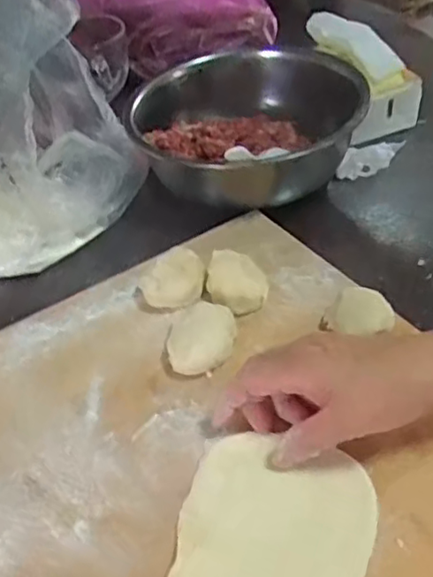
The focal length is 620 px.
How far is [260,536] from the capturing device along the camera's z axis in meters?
0.34

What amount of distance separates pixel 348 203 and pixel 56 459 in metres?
0.36

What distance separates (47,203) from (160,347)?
207 millimetres

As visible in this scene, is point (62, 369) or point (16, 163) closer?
point (62, 369)

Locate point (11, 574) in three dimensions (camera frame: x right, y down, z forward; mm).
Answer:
(-114, 159, 338)

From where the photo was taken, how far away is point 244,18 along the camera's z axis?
0.75 metres

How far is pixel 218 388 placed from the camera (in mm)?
423

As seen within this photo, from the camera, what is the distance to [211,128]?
635 millimetres

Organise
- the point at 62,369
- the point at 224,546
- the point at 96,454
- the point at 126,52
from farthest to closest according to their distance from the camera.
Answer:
the point at 126,52
the point at 62,369
the point at 96,454
the point at 224,546

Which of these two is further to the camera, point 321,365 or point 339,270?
point 339,270

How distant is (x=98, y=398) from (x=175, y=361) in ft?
0.19

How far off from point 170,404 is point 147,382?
27 millimetres

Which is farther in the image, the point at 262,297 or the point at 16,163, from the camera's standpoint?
the point at 16,163

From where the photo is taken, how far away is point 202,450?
1.281 feet

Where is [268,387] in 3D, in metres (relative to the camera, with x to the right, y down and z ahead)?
(0.030, 0.058, 0.357)

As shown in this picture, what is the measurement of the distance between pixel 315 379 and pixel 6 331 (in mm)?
260

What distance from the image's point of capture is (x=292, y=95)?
0.66 meters

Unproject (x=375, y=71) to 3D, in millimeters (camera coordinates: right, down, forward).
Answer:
(182, -248, 734)

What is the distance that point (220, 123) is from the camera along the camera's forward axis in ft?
2.10

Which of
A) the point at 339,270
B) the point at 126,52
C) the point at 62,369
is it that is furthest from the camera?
the point at 126,52

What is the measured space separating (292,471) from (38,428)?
0.17m

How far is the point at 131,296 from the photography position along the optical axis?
49.9 cm

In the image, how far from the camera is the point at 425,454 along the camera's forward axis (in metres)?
0.37
